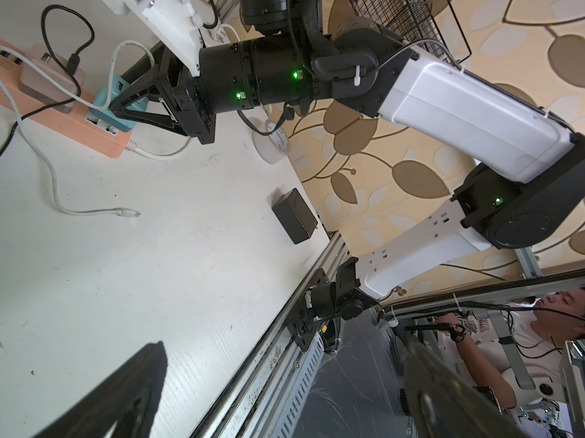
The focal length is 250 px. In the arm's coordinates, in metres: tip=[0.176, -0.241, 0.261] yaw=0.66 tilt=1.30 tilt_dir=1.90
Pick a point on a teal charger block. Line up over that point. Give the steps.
Teal charger block: at (120, 84)
Spot straight below the gripper: (77, 398)
Gap right in the picture ~ -0.105 m, after correcting for the viewing angle (in raw pixels, the point is right of the landing spot)
Gap up in the picture ~ 0.268 m
Picture right, in the arm's axes = (cos(yaw), sin(yaw)) = (cos(0.66), sin(0.66)) = (0.790, 0.613)
Picture up, in the arm's axes = (-sin(yaw), cos(yaw)) = (-0.613, 0.790)
Move = gap right * picture right + gap up * picture up = -0.105 * (0.790, 0.613) + 0.268 * (-0.613, 0.790) = (-0.247, 0.147) m
New position = tip + move = (0.176, -0.241) + (-0.247, 0.147) = (-0.071, -0.094) m
Distance to move = sqrt((-0.247)**2 + 0.147**2) = 0.287 m
Lined up already (within 0.02 m)? 0.287 >= 0.02, so no
